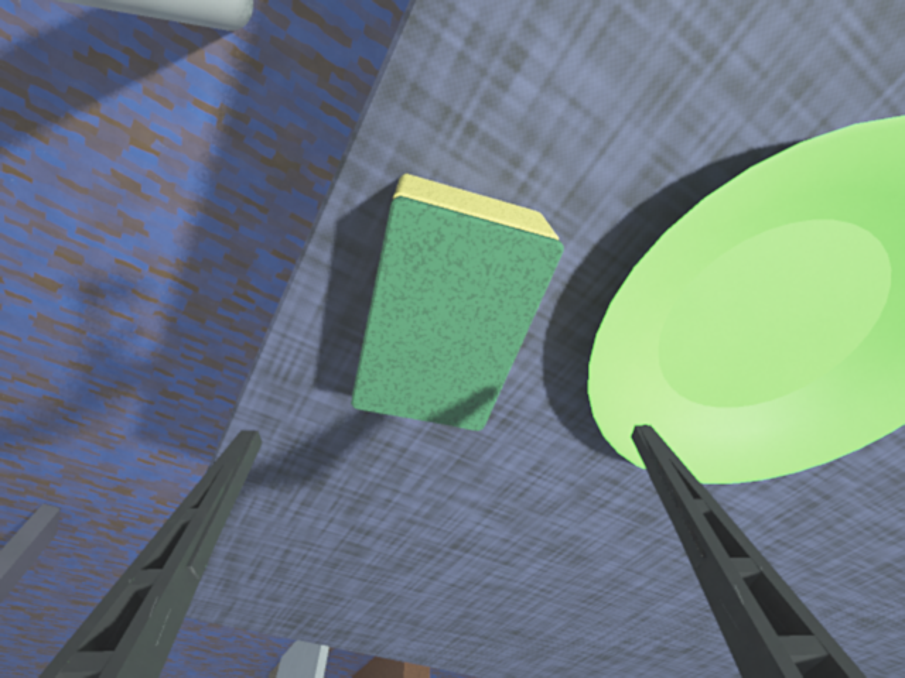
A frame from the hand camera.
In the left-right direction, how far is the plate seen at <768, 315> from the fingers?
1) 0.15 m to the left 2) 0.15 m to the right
2
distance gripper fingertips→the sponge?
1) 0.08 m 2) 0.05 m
2
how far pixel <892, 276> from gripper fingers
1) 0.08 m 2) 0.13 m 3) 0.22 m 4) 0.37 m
3
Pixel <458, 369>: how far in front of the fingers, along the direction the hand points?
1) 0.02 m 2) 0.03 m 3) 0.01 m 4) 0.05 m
4
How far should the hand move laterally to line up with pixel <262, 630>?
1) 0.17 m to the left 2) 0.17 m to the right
1
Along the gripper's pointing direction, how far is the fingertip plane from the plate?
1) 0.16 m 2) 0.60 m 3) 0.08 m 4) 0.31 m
3
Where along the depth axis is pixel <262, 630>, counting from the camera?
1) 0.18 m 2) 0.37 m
2
